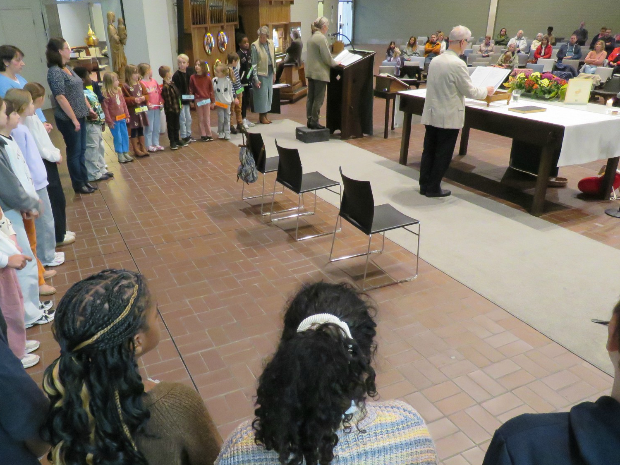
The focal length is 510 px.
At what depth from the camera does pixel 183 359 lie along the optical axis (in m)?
3.17

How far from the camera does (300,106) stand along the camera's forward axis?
38.4 feet

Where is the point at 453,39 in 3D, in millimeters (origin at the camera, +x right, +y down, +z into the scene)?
(1476, -1992, 5442)

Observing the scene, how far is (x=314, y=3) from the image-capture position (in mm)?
17599

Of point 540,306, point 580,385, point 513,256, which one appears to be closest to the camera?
point 580,385

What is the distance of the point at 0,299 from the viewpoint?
2.81 m

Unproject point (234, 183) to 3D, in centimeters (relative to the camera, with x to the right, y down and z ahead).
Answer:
(-98, -63, 648)

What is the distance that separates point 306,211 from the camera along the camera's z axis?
18.4 ft

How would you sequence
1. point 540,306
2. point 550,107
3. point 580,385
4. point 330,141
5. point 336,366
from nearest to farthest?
1. point 336,366
2. point 580,385
3. point 540,306
4. point 550,107
5. point 330,141

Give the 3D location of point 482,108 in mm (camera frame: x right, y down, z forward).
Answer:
(1972, -1420, 6038)

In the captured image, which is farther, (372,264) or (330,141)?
(330,141)

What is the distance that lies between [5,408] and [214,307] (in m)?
2.58

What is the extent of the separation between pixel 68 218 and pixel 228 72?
4.21 meters

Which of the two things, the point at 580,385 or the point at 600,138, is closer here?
the point at 580,385

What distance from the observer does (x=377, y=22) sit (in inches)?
927

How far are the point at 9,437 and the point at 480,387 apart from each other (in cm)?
250

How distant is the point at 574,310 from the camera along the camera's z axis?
375 cm

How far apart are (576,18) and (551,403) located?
65.9ft

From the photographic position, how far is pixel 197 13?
31.7 feet

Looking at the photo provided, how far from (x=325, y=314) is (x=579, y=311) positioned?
3194mm

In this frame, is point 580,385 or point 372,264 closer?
point 580,385

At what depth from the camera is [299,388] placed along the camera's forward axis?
102 centimetres

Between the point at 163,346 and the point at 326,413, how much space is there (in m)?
2.53
